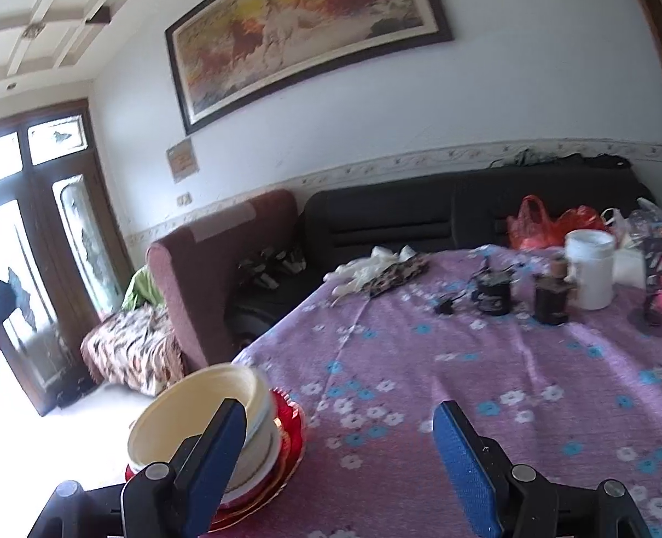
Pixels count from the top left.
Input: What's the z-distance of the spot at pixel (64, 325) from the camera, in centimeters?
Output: 229.4 centimeters
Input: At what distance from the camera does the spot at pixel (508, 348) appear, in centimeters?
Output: 37.8 centimeters
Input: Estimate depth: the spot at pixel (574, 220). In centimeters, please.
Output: 99.4 centimeters
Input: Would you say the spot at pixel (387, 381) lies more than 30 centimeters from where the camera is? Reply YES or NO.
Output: YES
